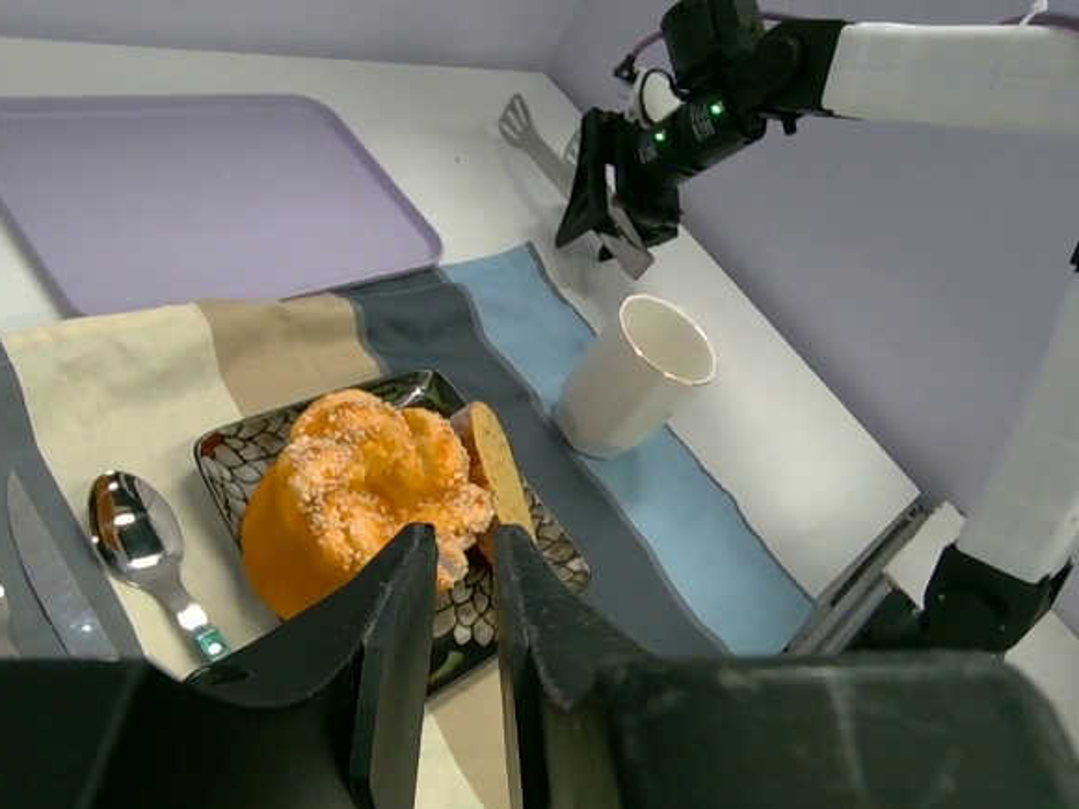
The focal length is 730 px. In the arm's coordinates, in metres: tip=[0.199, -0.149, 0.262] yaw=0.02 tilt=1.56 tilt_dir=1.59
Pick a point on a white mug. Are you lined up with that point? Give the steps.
White mug: at (629, 382)
Spot straight below the gripper: (243, 804)
Gap right in the picture ≈ 0.191 m
Gap up in the picture ≈ 0.269 m
Picture right, in the arm's axes = (cos(yaw), sin(yaw)) = (cos(0.02), sin(0.02)) = (1.000, 0.020)
Picture up, in the arm's axes = (-sin(yaw), cos(yaw)) = (-0.020, 1.000)
Move = gap right · picture right + gap up · picture up = 0.191 · (1.000, 0.020) + 0.269 · (-0.020, 1.000) = (0.186, 0.273) m
Target = tip + move = (0.199, -0.149) + (0.186, 0.273) = (0.385, 0.124) m
Length of the move = √(0.186² + 0.273²) = 0.330 m
Lined up (within 0.02 m)? 0.330 ≥ 0.02, so no
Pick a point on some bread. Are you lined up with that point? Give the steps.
Bread: at (477, 426)
Spot straight below the gripper: (243, 804)
Gap right in the picture ≈ 0.086 m
Gap up in the picture ≈ 0.205 m
Picture right, in the arm's axes = (cos(yaw), sin(yaw)) = (cos(0.02), sin(0.02)) = (1.000, 0.020)
Picture up, in the arm's axes = (-sin(yaw), cos(yaw)) = (-0.020, 1.000)
Move = gap right · picture right + gap up · picture up = 0.086 · (1.000, 0.020) + 0.205 · (-0.020, 1.000) = (0.082, 0.207) m
Target = tip + move = (0.199, -0.149) + (0.082, 0.207) = (0.281, 0.058) m
Length of the move = √(0.082² + 0.207²) = 0.223 m
Lined up (within 0.02 m)? 0.223 ≥ 0.02, so no
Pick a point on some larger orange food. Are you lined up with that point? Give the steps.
Larger orange food: at (365, 465)
Spot straight below the gripper: (243, 804)
Gap right in the picture ≈ 0.018 m
Gap up in the picture ≈ 0.143 m
Picture right, in the arm's axes = (cos(yaw), sin(yaw)) = (cos(0.02), sin(0.02)) = (1.000, 0.020)
Picture up, in the arm's axes = (-sin(yaw), cos(yaw)) = (-0.020, 1.000)
Move = gap right · picture right + gap up · picture up = 0.018 · (1.000, 0.020) + 0.143 · (-0.020, 1.000) = (0.015, 0.143) m
Target = tip + move = (0.199, -0.149) + (0.015, 0.143) = (0.214, -0.006) m
Length of the move = √(0.015² + 0.143²) = 0.144 m
Lined up (within 0.02 m)? 0.144 ≥ 0.02, so no
